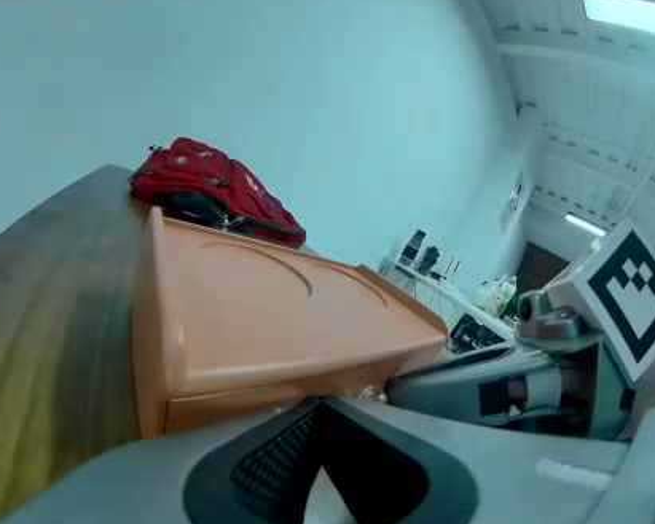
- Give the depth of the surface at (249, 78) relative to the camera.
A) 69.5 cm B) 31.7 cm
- A)
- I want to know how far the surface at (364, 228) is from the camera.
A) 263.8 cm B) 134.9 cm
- B)
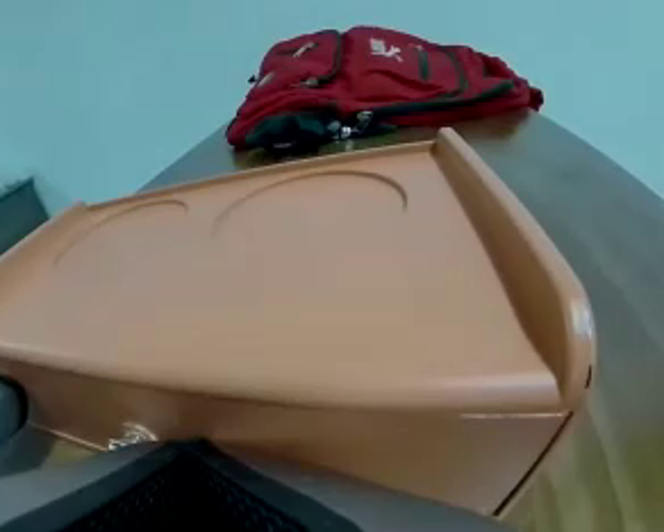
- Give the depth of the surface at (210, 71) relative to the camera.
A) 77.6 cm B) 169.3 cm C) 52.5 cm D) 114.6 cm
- A)
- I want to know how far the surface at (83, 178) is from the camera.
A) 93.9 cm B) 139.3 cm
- A)
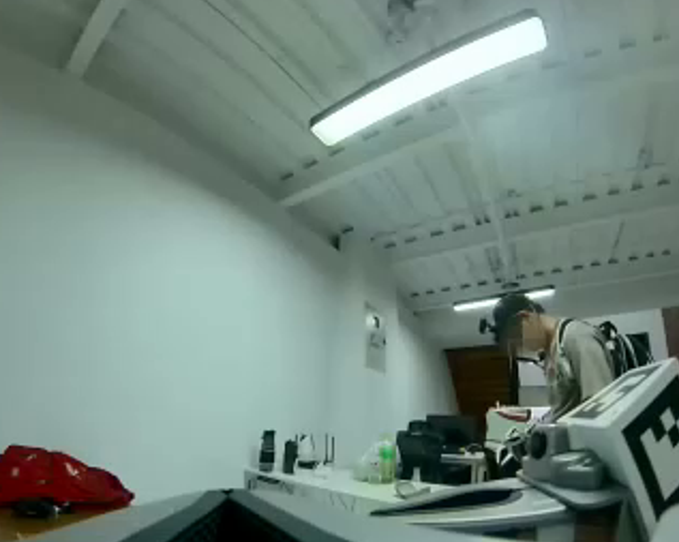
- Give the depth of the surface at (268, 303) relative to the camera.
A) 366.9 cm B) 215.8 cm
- B)
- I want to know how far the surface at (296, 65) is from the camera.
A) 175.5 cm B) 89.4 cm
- A)
